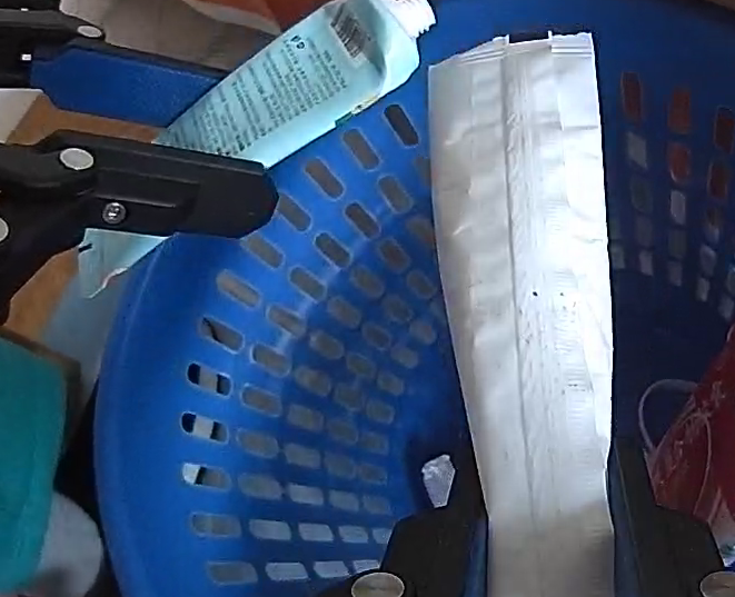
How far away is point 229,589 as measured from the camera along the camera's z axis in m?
0.199

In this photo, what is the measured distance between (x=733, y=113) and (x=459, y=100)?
9.6cm

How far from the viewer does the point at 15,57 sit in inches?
5.90

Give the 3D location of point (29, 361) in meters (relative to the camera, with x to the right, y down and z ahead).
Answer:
(-0.220, 0.040, 0.400)

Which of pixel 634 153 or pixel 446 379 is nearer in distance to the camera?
pixel 634 153

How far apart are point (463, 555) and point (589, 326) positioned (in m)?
0.045

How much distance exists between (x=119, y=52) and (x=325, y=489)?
195 millimetres

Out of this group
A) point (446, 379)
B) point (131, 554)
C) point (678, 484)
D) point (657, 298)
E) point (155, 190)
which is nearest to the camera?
point (155, 190)

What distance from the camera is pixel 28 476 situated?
35.7 cm

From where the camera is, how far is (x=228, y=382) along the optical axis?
0.243 m

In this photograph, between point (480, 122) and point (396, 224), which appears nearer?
point (480, 122)

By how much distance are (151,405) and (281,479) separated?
0.072m

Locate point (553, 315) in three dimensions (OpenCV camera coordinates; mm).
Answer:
(30, 3, 110)

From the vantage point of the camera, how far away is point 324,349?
0.288m

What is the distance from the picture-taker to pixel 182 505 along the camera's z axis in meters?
0.204

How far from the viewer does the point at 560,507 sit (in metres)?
0.095

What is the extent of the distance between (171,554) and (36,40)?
0.143m

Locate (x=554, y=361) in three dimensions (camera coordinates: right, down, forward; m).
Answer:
(0.029, 0.010, 0.105)

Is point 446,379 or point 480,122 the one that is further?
point 446,379

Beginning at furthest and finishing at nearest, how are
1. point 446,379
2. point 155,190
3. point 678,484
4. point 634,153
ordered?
point 446,379 → point 678,484 → point 634,153 → point 155,190

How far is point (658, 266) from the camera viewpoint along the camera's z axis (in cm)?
30.1

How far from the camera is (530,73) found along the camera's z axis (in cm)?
13.5

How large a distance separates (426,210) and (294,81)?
13.8cm
